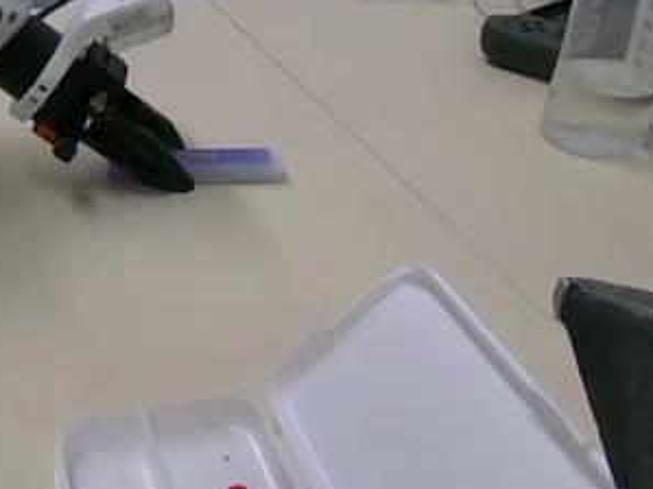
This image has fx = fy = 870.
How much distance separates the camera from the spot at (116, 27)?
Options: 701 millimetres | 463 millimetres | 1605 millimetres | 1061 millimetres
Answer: 463 millimetres
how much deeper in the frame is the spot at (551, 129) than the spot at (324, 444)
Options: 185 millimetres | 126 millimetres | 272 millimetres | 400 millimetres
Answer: 272 millimetres
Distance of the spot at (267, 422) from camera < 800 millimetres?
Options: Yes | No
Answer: Yes
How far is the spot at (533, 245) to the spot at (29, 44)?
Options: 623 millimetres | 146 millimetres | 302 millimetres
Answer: 302 millimetres
